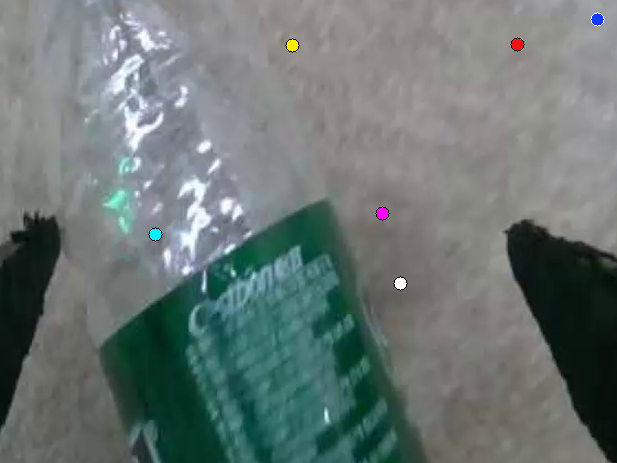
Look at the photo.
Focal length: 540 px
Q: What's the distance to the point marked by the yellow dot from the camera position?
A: Looks like 6.2 inches.
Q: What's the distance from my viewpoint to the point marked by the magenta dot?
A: Approximately 6.3 inches.
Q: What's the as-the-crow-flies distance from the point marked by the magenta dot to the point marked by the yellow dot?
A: About 1.8 inches apart.
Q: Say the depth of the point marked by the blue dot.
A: 7.1 inches from the camera.
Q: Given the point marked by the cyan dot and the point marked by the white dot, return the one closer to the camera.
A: I'd say the point marked by the cyan dot.
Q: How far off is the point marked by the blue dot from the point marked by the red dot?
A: That's roughly 1.1 inches.
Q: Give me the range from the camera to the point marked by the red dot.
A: It's about 6.8 inches away.
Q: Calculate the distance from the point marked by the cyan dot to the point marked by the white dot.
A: 3.1 inches or so.
